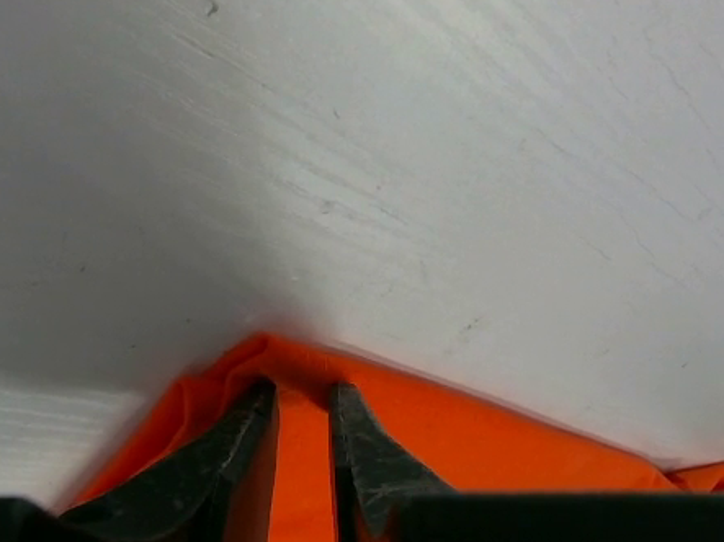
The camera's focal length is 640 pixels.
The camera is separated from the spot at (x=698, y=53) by 13 cm.
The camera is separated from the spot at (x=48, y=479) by 14 cm.
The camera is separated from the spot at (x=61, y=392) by 12 cm.
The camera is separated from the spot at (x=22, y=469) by 13 cm.
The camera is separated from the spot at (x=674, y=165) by 15 cm.
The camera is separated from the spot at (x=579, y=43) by 11 cm.
